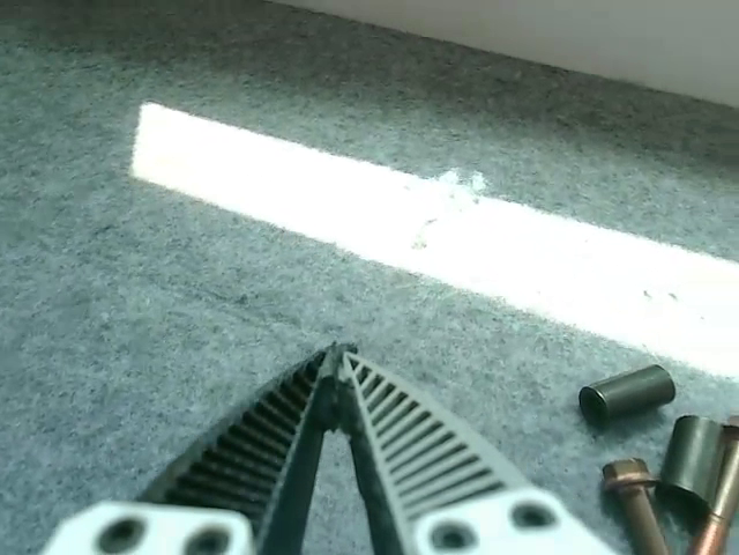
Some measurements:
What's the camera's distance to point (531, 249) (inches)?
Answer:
11
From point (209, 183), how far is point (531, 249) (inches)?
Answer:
7
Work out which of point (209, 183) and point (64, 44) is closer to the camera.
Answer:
point (209, 183)
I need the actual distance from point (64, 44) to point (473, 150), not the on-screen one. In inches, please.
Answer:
12
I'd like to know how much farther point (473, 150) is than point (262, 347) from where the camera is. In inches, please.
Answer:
4
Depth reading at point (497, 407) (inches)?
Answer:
9
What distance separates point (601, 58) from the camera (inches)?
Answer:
16
